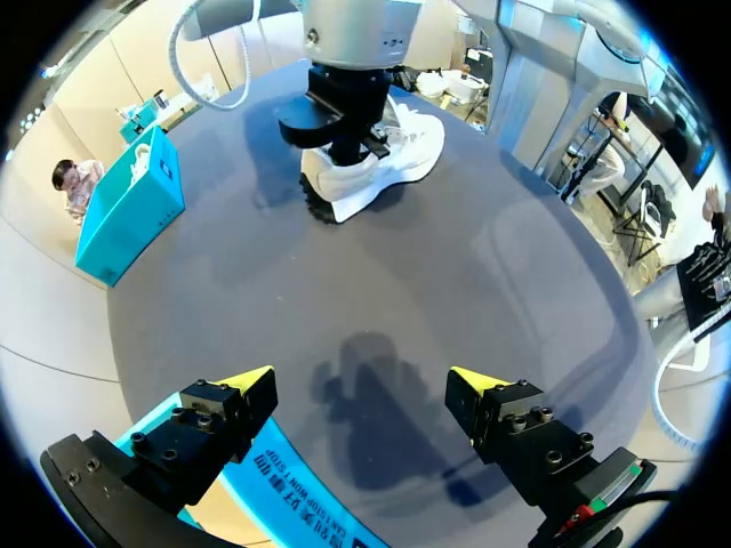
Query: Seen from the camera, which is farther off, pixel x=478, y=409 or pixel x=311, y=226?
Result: pixel x=311, y=226
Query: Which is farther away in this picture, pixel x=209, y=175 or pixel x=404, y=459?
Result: pixel x=209, y=175
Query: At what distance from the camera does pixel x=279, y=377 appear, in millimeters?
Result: 277
